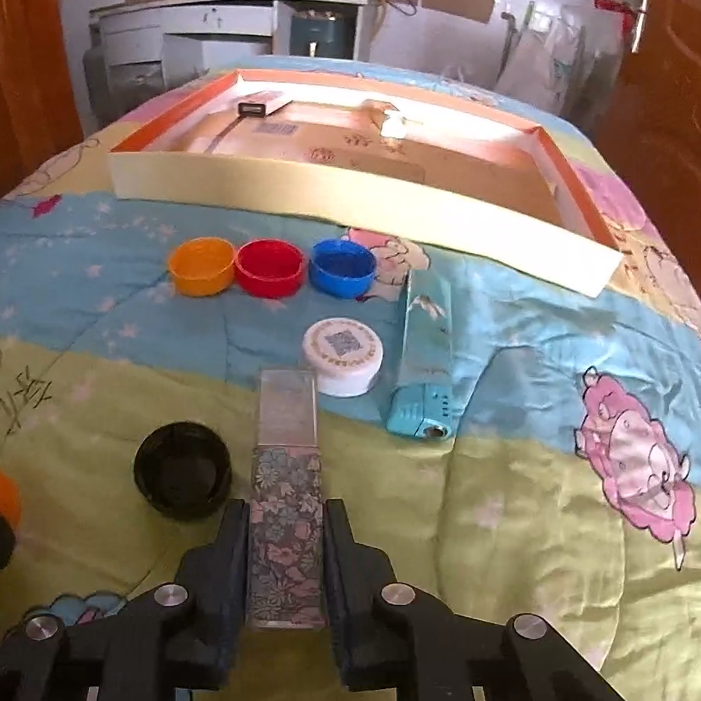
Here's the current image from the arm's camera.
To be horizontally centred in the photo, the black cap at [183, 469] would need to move right.
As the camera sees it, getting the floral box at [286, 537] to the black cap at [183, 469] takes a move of 3.2 cm left, 1.4 cm up and 2.1 cm forward.
